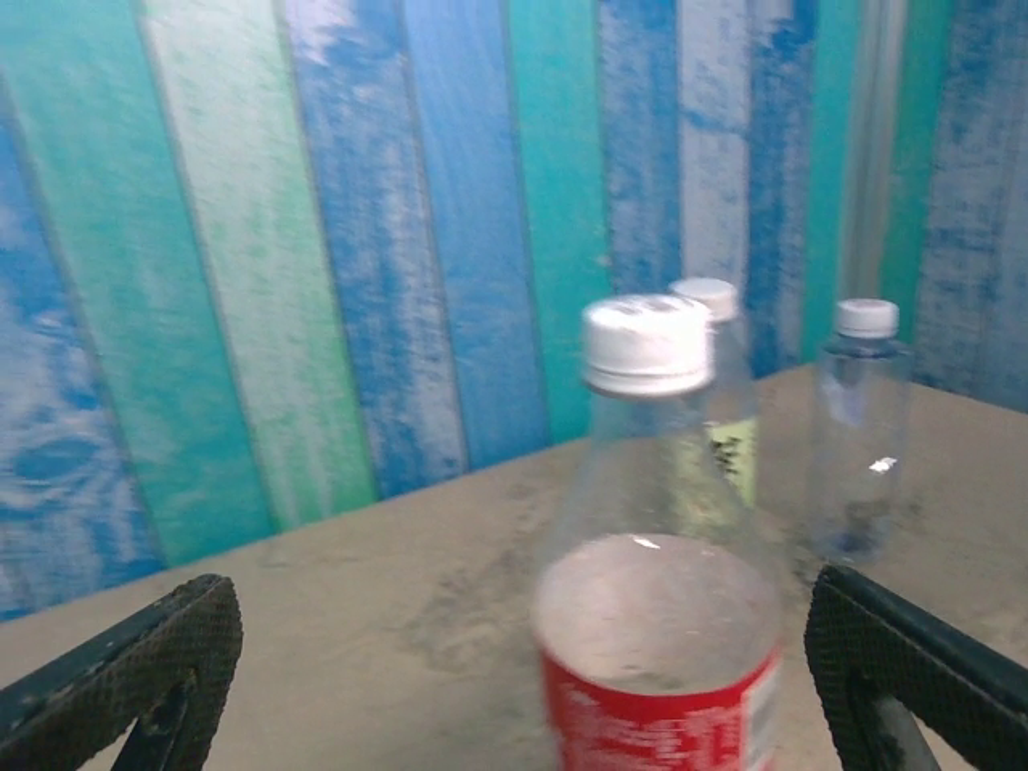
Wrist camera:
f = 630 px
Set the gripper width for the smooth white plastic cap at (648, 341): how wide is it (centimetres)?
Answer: About 2.8 centimeters.
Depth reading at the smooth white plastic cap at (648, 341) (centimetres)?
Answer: About 14.2 centimeters.
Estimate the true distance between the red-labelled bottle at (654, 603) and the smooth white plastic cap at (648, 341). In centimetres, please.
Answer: Estimated: 6.5 centimeters.
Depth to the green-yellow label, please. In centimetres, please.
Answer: The green-yellow label sits about 40.9 centimeters away.
